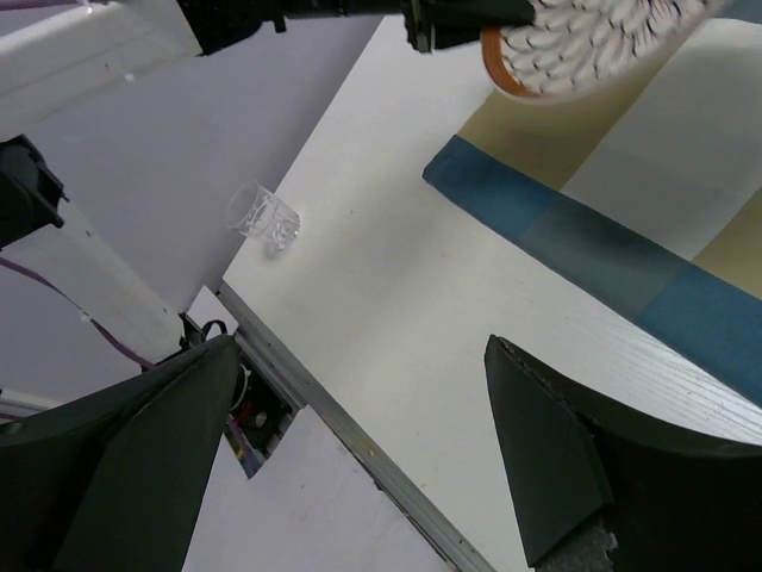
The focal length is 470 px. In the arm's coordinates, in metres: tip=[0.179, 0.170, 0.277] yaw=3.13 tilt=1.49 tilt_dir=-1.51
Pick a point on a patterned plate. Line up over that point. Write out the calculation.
Patterned plate: pixel (584, 44)
Spot straight below the gripper: (615, 477)
Error right in the picture ≈ 0.085 m (as if seen from straight overhead; perspective puts the point's pixel left of the landing spot)
Error up in the picture ≈ 0.247 m
Picture right, in the arm's axes = (cos(yaw), sin(yaw)) = (cos(3.13), sin(3.13)) = (-1.000, 0.012)
Picture up, in the arm's axes = (-sin(yaw), cos(yaw)) = (-0.012, -1.000)
Move = error right · picture right + error up · picture up = 0.085 · (-1.000, 0.012) + 0.247 · (-0.012, -1.000) = (-0.088, -0.246) m
Goal = tip + move = (0.179, 0.170) + (-0.088, -0.246) = (0.091, -0.076) m
Length of the move = √((-0.088)² + (-0.246)²) = 0.261 m
Already lined up (within 0.02 m)? 0.261 ≥ 0.02, so no
